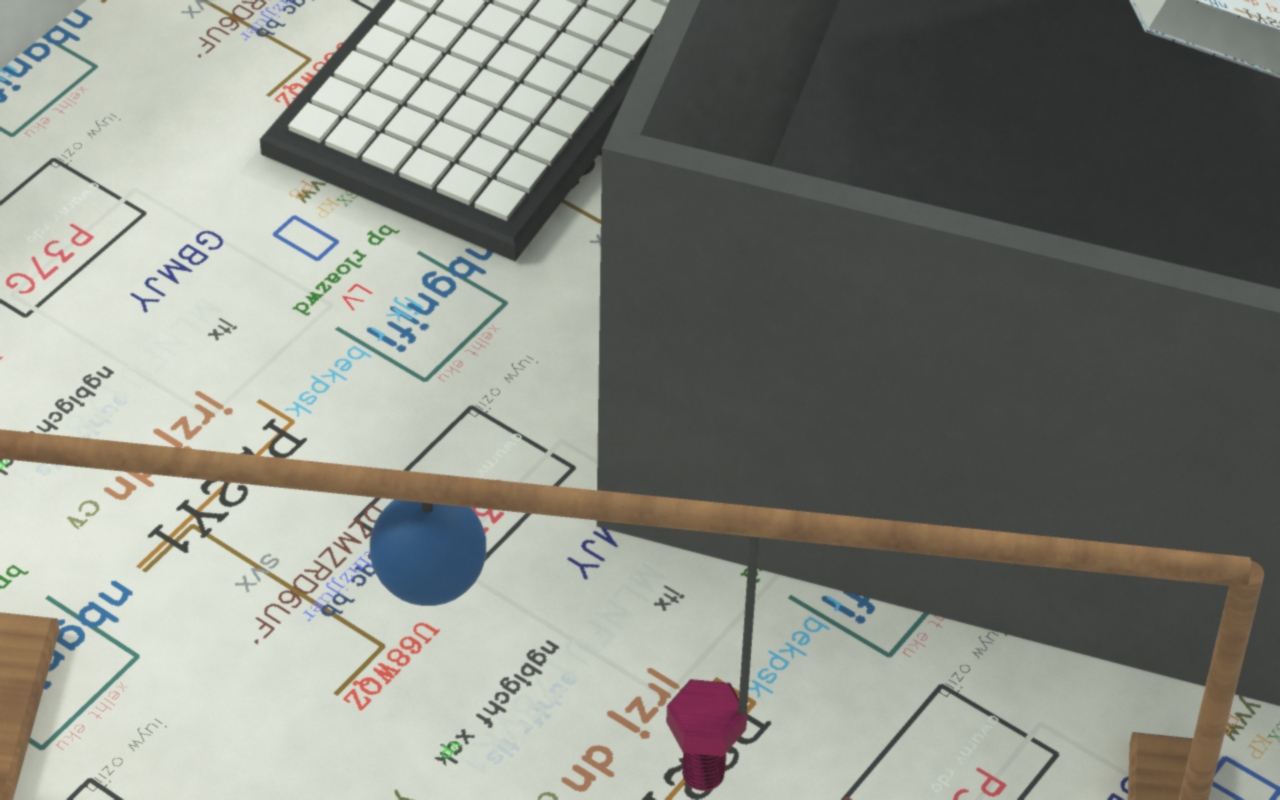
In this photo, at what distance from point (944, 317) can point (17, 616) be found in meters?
0.389

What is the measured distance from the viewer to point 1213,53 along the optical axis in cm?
143.8

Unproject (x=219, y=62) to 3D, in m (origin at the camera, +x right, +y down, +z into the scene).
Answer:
(-0.191, -0.153, 1.631)

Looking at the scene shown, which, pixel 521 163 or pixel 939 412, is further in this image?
pixel 521 163

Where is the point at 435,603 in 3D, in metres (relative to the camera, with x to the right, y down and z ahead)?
(-0.069, 0.069, 1.211)

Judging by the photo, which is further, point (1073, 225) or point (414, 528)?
point (1073, 225)

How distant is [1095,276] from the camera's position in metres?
1.263

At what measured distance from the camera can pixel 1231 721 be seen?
55.31 inches

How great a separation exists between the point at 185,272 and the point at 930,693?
1.244ft

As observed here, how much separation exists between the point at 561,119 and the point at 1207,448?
1.292 feet

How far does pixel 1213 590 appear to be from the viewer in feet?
4.494

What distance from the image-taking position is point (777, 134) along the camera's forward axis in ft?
5.202

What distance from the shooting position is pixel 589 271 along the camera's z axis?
5.093 feet

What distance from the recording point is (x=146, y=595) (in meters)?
1.435

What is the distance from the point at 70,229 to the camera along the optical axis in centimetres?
156.3

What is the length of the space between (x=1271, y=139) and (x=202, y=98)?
18.89 inches

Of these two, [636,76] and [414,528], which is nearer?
[414,528]
